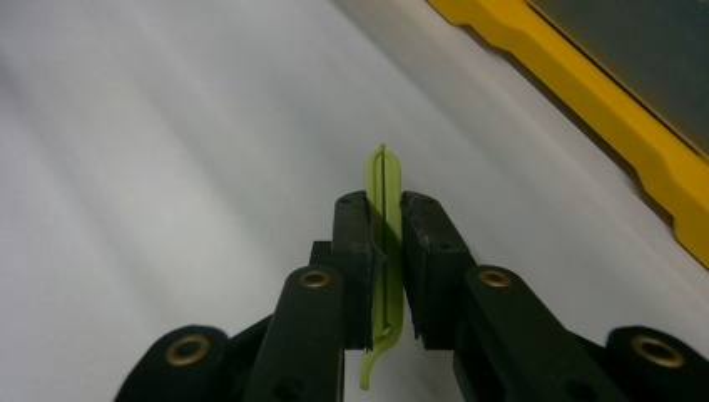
I'd like the distance from the camera to point (678, 146). 14.2 cm
The thin green clip at pixel (385, 243) is how far from the camera? 9.0 cm
camera to point (158, 71) distance pls 17.6 cm
Find the distance between point (316, 123) and the camera. 17.0 cm
Looking at this photo, what's the depth of point (395, 24)? 18.7 cm
Of point (405, 79) and point (159, 247), which sits deeper in the scene? Point (405, 79)
